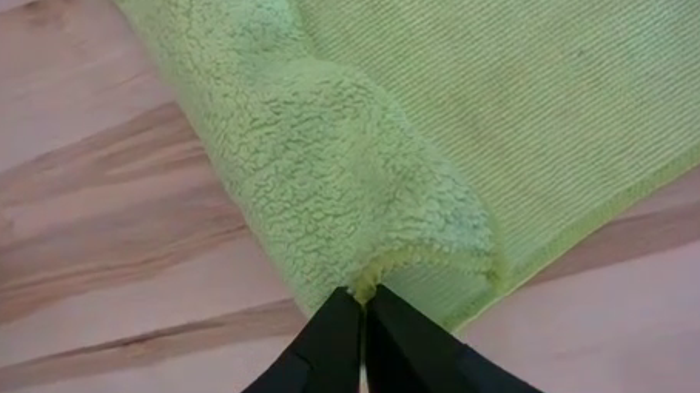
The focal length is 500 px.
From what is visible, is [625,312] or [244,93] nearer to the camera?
[244,93]

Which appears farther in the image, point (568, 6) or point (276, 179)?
point (568, 6)

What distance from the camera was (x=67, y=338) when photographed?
0.188 m

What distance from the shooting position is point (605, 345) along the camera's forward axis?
0.603 feet

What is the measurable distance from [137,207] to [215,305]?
4.8 cm

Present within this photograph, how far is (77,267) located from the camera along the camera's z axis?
18.8cm

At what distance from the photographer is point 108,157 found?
187 mm

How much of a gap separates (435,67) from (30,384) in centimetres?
20.1

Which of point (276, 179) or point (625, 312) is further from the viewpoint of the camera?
point (625, 312)

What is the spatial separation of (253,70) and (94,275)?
0.106 m

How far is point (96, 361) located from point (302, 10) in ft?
0.514

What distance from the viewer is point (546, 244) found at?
177mm

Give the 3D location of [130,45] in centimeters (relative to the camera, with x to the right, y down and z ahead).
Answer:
(-8.4, -5.7, 18.6)

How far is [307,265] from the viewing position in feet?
0.438

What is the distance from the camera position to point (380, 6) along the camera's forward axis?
0.593 ft

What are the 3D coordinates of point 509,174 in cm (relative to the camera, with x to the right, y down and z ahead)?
(5.5, -0.7, 17.8)

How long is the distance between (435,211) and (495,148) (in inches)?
2.65

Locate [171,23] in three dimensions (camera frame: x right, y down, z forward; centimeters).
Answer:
(-5.6, -5.4, 15.5)

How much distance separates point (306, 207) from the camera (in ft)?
0.448

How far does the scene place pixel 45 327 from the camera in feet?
0.617

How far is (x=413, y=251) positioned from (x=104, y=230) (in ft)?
0.432
